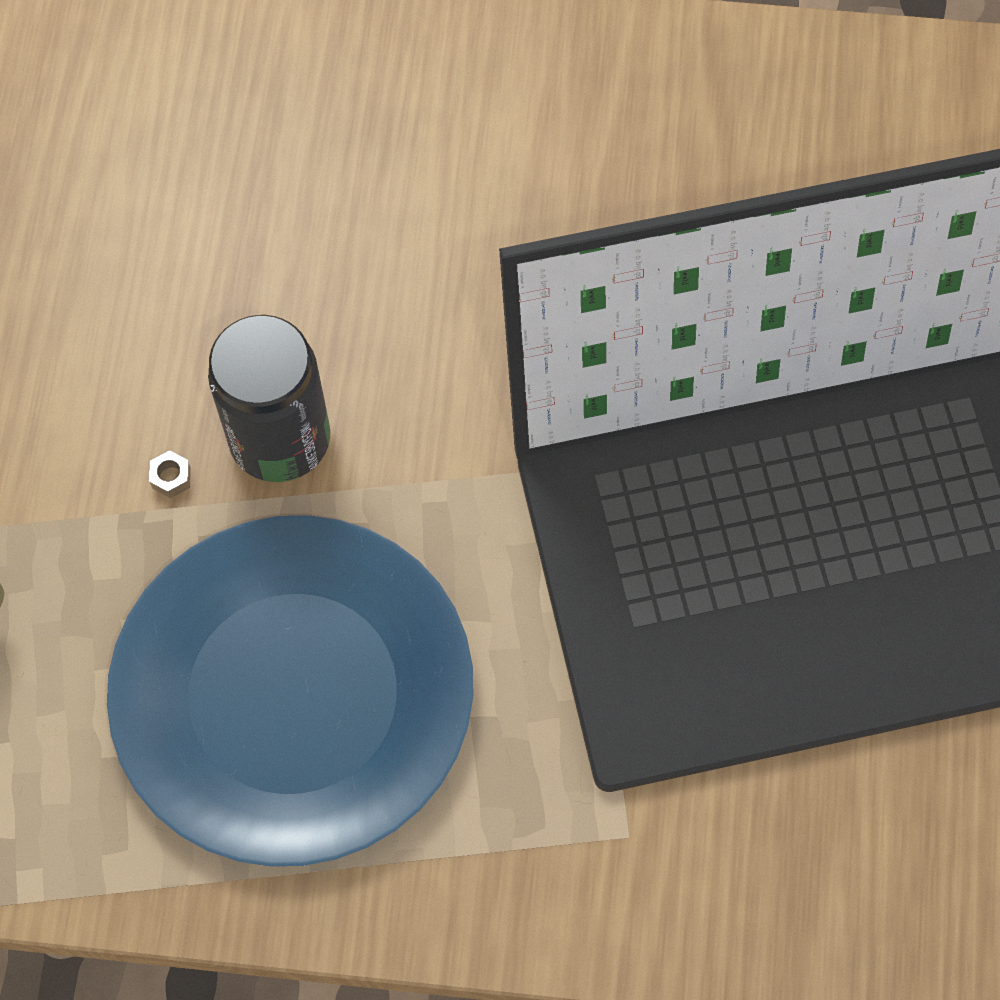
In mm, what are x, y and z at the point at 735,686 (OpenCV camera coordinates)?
(153, 121, 1434)

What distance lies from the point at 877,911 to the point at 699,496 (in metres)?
0.296

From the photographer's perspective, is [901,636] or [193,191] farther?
[193,191]

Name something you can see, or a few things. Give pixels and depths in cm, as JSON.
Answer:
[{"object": "jar", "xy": [269, 398], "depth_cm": 139.3}, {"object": "laptop", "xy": [767, 465], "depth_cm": 149.3}]

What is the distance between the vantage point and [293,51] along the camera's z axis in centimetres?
163.8

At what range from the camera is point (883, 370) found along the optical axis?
1.503 m

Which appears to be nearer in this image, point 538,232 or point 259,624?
point 259,624

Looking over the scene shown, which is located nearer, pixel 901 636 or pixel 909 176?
pixel 909 176

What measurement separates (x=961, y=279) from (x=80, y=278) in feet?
2.010

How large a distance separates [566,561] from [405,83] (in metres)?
0.398

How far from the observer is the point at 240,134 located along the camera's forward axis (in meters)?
1.611

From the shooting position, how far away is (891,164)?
62.80 inches

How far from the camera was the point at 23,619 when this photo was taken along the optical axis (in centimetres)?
147.1

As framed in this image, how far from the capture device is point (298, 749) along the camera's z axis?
1430 mm

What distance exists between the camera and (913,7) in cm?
243.4

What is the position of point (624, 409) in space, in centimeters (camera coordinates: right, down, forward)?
(8.3, -6.0, 147.5)

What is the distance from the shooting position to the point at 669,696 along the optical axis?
1432 millimetres

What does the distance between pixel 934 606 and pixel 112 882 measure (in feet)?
1.843
